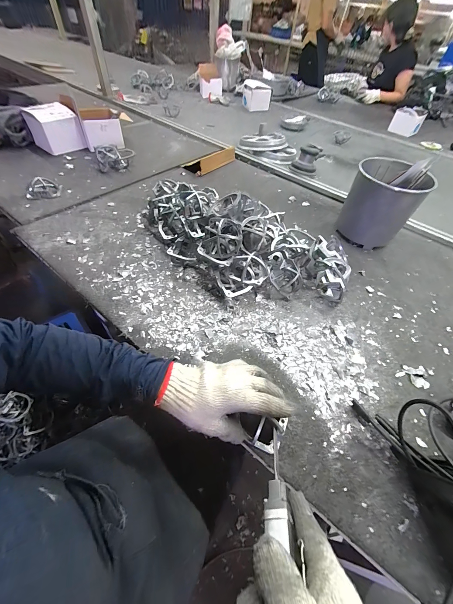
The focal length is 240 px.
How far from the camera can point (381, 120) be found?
1.529 metres

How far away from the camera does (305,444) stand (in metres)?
0.370

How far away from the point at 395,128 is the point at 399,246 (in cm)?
121.7

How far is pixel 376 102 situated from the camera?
1896 mm

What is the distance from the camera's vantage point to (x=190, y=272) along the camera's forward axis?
0.585 metres

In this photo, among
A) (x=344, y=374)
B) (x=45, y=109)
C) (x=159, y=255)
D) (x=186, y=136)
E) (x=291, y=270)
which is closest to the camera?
(x=344, y=374)

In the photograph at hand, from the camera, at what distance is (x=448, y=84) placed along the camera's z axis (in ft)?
5.927

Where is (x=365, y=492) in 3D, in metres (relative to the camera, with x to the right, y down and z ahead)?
(0.193, 0.263, 0.339)

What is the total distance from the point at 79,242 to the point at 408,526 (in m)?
0.802

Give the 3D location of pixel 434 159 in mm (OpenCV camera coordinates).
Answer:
(999, -686, 1175)

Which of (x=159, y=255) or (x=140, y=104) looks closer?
(x=159, y=255)

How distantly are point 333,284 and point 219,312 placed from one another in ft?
0.794

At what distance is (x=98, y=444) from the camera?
41.7 cm

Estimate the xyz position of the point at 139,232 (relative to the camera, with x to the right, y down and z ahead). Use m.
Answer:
(-0.235, -0.188, 0.662)

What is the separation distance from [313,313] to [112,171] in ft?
2.718

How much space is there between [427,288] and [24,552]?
826 mm

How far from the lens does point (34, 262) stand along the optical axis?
1447mm

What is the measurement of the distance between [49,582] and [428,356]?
633 millimetres

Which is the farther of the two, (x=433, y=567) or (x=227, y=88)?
(x=227, y=88)

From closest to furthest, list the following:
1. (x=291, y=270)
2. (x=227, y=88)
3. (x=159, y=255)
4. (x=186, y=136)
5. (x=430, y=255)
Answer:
1. (x=291, y=270)
2. (x=159, y=255)
3. (x=430, y=255)
4. (x=186, y=136)
5. (x=227, y=88)

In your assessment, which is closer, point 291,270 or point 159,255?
point 291,270

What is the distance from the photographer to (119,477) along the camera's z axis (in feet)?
1.216

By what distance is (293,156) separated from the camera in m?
1.044
